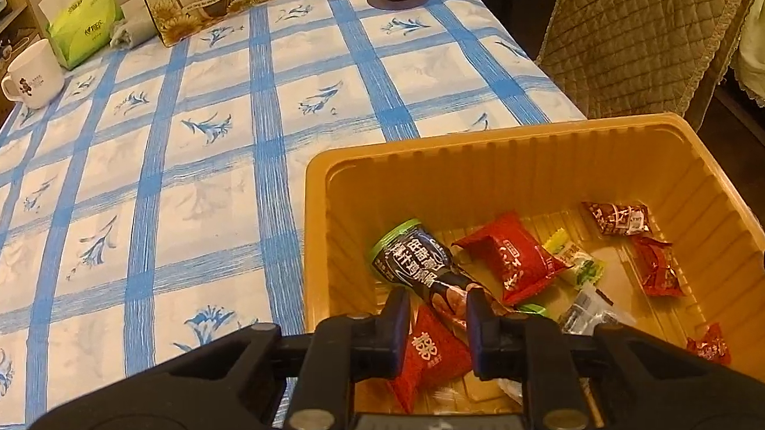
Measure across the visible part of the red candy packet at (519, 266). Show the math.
Real size ≈ 5.4 cm
Opposite edges: (485, 225), (540, 291)
Size in pixels = sqrt((540 - 485)^2 + (291 - 225)^2) = 86 px
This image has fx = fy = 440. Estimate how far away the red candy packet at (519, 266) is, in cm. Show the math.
Depth = focal length * real size / size in pixels = 440 * 5.4 / 86 = 27.6 cm
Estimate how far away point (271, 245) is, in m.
0.298
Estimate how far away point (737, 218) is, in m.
0.236
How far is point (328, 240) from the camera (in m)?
0.227
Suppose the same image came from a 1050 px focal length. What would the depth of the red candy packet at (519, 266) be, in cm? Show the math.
Depth = focal length * real size / size in pixels = 1050 * 5.4 / 86 = 65.9 cm
